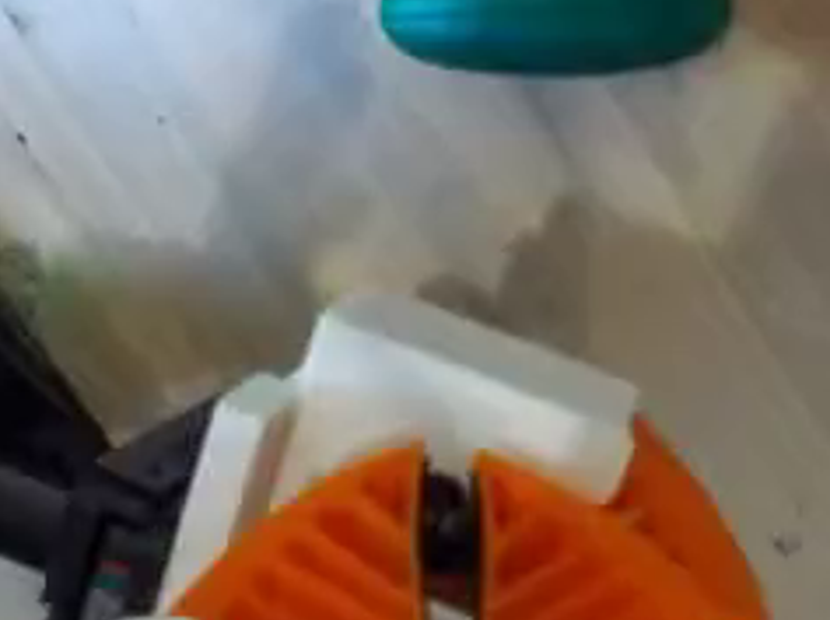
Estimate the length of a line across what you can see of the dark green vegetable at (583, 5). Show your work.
Real size ~ 9.0 cm
Opposite edges: (379, 5), (733, 5)
Size in pixels = 733 - 379 = 354 px
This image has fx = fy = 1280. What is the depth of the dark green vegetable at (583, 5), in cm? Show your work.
Depth = focal length * real size / size in pixels = 1280 * 9.0 / 354 = 32.5 cm
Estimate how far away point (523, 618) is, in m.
0.145
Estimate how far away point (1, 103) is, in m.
0.399
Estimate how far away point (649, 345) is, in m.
0.368
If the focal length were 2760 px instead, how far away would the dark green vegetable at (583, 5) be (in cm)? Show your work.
Depth = focal length * real size / size in pixels = 2760 * 9.0 / 354 = 70.2 cm
